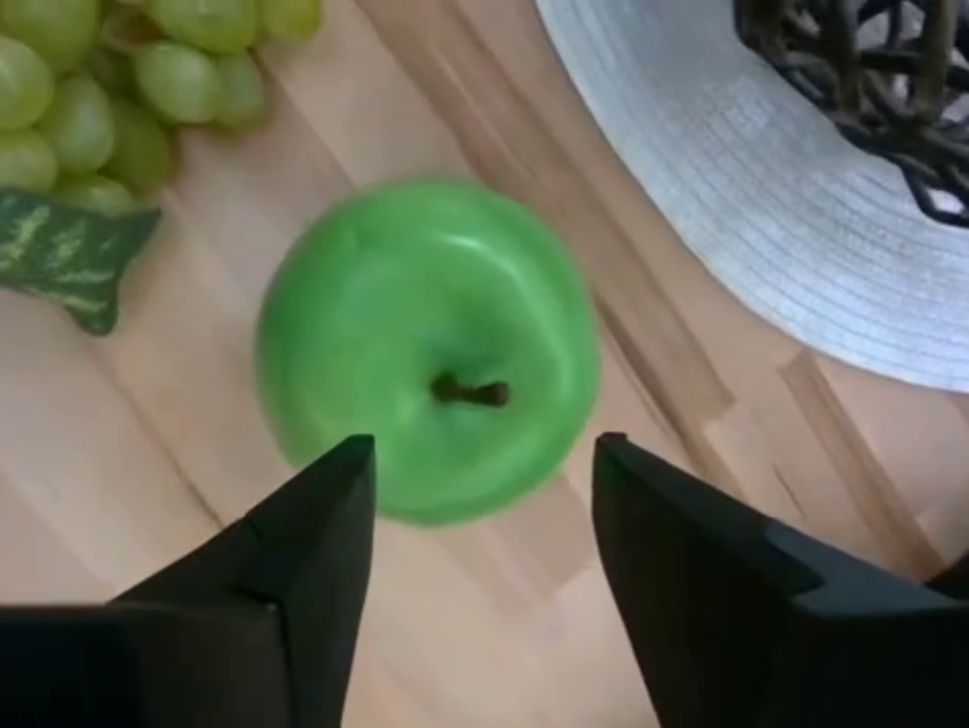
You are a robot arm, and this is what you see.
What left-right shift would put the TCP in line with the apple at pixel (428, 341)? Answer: Left 12 mm
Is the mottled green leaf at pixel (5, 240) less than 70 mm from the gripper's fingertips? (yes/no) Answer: No
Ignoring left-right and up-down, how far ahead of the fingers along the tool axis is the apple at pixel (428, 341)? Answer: 32 mm
